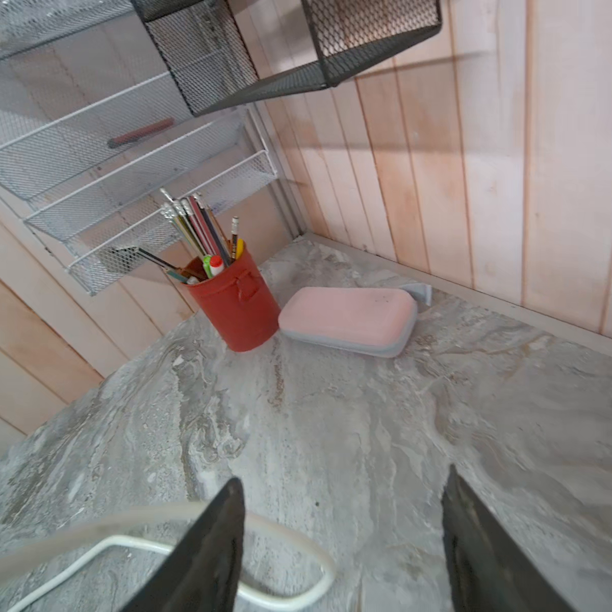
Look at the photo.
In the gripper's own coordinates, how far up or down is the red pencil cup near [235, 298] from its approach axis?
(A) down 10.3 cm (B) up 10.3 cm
A
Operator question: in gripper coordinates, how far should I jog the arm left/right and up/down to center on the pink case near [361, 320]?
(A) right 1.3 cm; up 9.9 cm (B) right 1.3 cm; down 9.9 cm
B
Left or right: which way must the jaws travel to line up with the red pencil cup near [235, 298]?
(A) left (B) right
A
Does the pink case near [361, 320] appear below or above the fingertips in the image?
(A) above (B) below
A
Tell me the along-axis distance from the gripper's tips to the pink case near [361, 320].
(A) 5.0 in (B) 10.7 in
B
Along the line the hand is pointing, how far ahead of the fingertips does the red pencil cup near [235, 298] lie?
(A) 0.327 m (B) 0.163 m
A
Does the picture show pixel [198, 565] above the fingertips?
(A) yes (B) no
B
